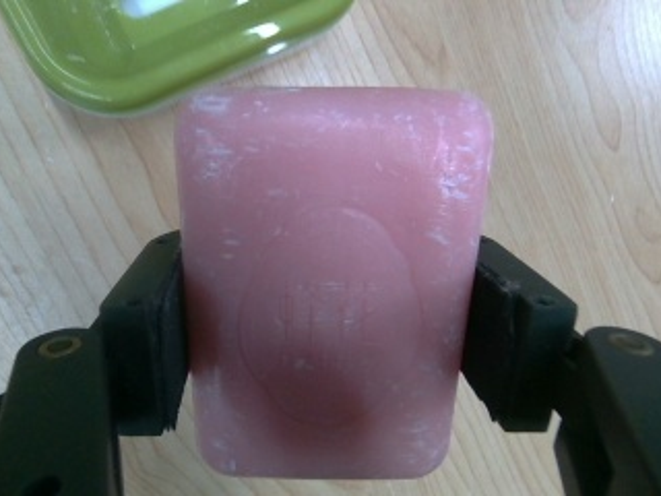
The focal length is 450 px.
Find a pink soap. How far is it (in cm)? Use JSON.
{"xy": [333, 176], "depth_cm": 6.8}
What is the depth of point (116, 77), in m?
0.114
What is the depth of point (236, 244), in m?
0.072
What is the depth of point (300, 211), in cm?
7.0
